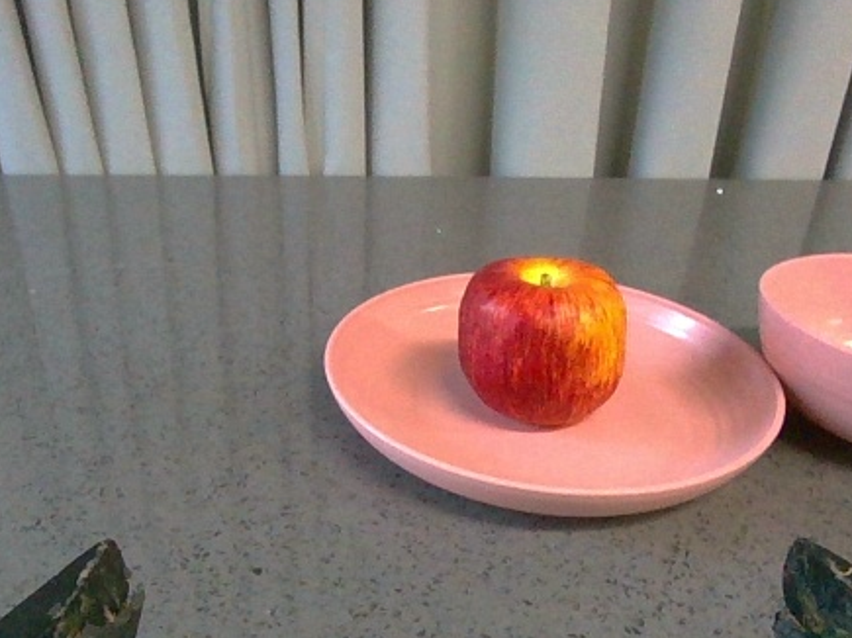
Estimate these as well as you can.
The apple @ (x=543, y=339): how wide? Tell me briefly.

That'd be about 6.6cm.

So how far away from us is the apple @ (x=543, y=339) in this picture? Tell me briefly.

Maybe 29.5cm.

Measure the apple @ (x=543, y=339) to the plate @ (x=412, y=398), straight line. Tell me briefly.

Around 7.7cm.

How much distance separates the camera from the plate @ (x=412, y=398)? Tell me briefly.

I'd estimate 35.2cm.

